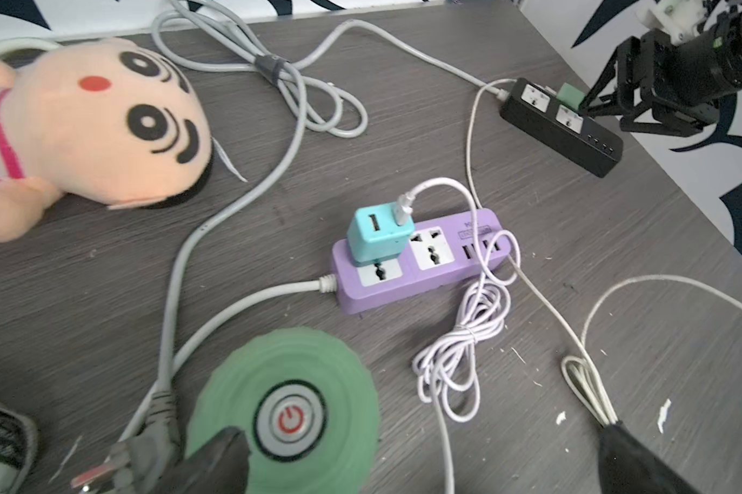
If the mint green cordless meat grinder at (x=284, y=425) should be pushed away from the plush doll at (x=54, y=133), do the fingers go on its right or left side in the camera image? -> left
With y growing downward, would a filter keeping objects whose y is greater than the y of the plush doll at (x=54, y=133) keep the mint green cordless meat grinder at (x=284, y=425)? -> yes
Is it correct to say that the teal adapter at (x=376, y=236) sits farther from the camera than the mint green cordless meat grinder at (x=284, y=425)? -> yes
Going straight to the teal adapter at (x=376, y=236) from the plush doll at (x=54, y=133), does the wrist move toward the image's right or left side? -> right
